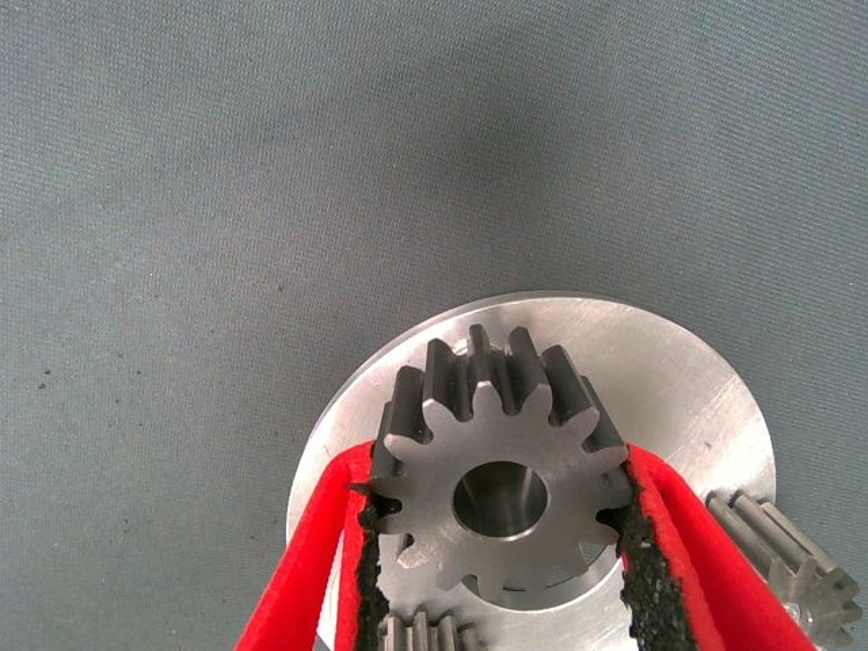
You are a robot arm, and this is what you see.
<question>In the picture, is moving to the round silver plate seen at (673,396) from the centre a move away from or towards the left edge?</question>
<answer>away from</answer>
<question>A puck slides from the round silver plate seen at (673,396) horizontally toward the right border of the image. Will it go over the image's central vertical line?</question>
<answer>no</answer>
